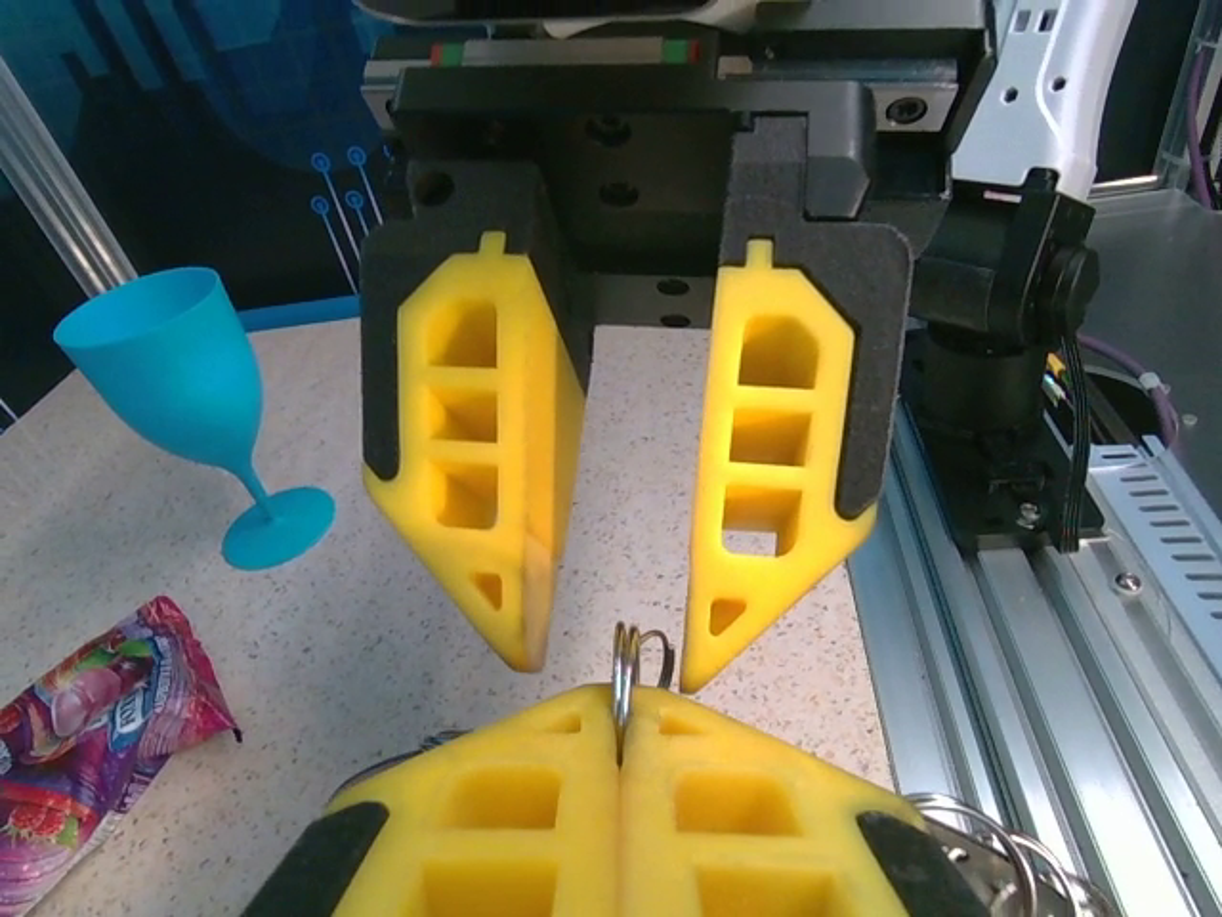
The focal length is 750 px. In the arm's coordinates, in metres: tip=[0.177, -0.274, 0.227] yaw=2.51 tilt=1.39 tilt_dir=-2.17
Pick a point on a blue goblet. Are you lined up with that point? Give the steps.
Blue goblet: pixel (193, 409)
Spot straight below the gripper: below the image
Offset right in the image ≈ -0.246 m
Offset up in the image ≈ 0.266 m
Image right, in the arm's axes = (cos(yaw), sin(yaw)) = (cos(2.51), sin(2.51)) = (-0.807, 0.590)
Image up, in the arm's axes = (-sin(yaw), cos(yaw)) = (-0.590, -0.807)
Move = offset right × image right + offset up × image up = -0.246 × (-0.807, 0.590) + 0.266 × (-0.590, -0.807) = (0.042, -0.360) m
Target = tip + move = (0.177, -0.274) + (0.042, -0.360) = (0.219, -0.634) m
Distance to move = √(0.042² + (-0.360)²) = 0.362 m
Lined up (within 0.02 m)? 0.362 ≥ 0.02, so no
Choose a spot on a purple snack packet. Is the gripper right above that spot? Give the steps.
Purple snack packet: pixel (96, 713)
Spot straight below the gripper: below the image
Offset right in the image ≈ -0.279 m
Offset up in the image ≈ 0.141 m
Image right, in the arm's axes = (cos(yaw), sin(yaw)) = (cos(2.51), sin(2.51)) = (-0.807, 0.590)
Image up, in the arm's axes = (-sin(yaw), cos(yaw)) = (-0.590, -0.807)
Move = offset right × image right + offset up × image up = -0.279 × (-0.807, 0.590) + 0.141 × (-0.590, -0.807) = (0.142, -0.278) m
Target = tip + move = (0.177, -0.274) + (0.142, -0.278) = (0.319, -0.552) m
Distance to move = √(0.142² + (-0.278)²) = 0.312 m
Lined up (within 0.02 m)? 0.312 ≥ 0.02, so no
